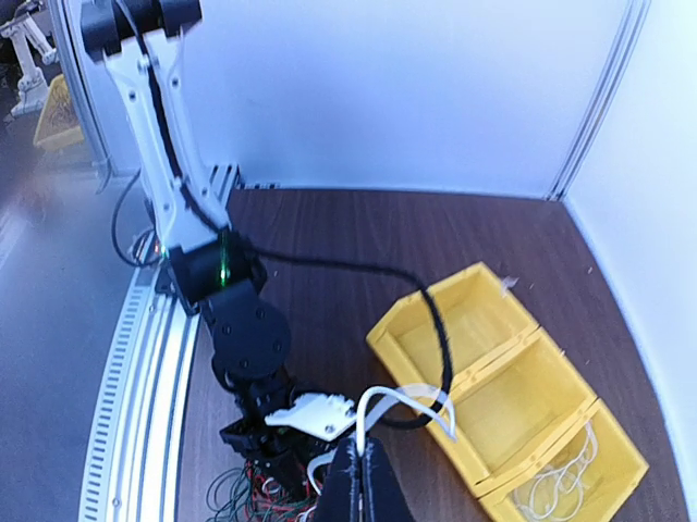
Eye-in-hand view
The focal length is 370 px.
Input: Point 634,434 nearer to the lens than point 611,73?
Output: yes
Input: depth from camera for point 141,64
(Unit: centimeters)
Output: 20.2
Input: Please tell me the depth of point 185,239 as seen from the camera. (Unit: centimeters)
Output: 28.1
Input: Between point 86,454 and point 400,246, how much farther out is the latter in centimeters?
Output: 26.7
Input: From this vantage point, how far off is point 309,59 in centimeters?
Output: 55.0
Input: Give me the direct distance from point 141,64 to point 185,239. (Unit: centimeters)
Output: 14.3
